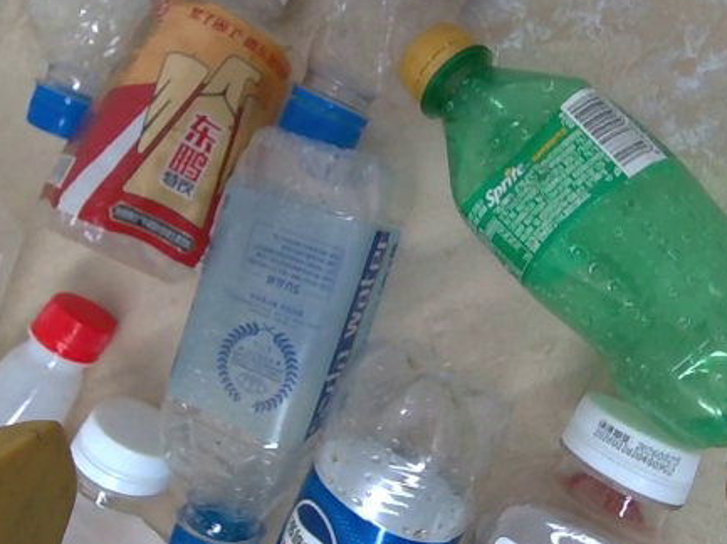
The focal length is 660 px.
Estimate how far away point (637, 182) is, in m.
0.185
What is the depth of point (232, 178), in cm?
22.7
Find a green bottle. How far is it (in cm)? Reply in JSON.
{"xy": [707, 321], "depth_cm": 17.1}
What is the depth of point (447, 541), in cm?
20.5
